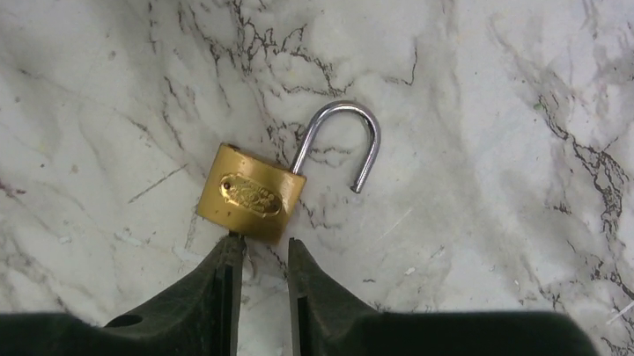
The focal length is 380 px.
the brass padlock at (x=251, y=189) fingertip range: 0.9 in
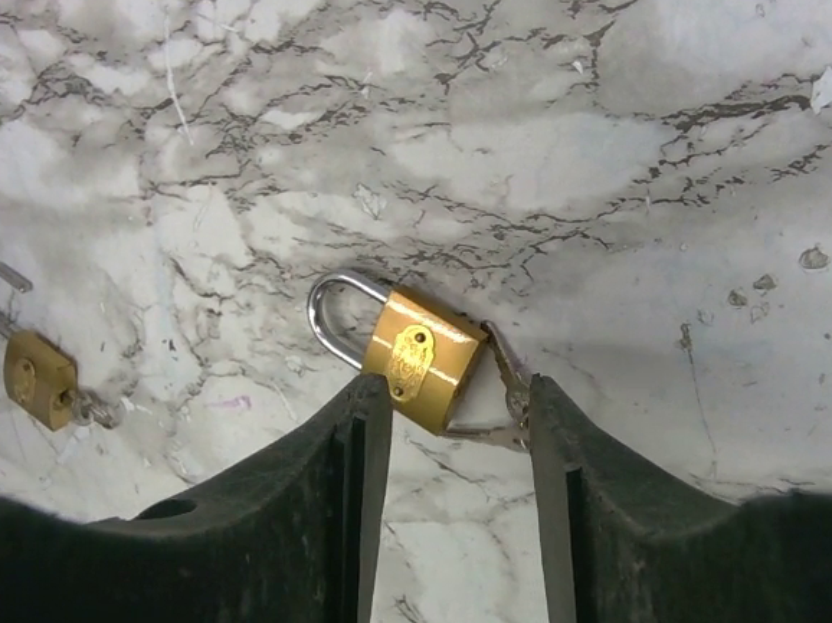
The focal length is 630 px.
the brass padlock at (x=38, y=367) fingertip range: 8.8 in
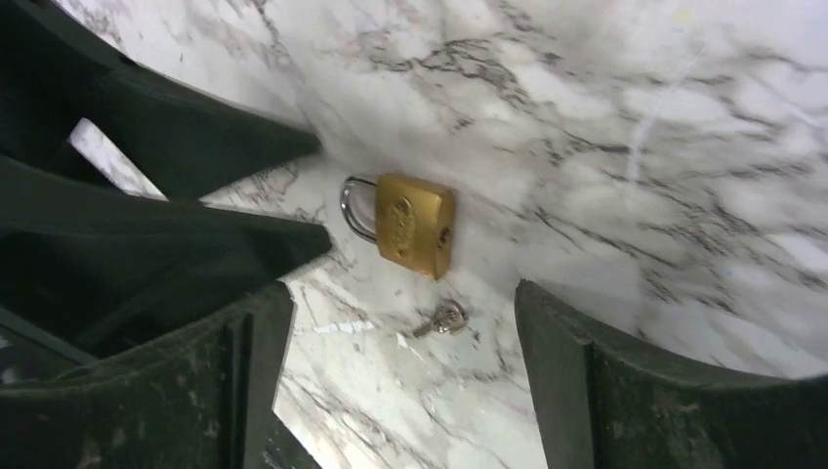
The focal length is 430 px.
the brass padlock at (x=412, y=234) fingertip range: 0.9 in
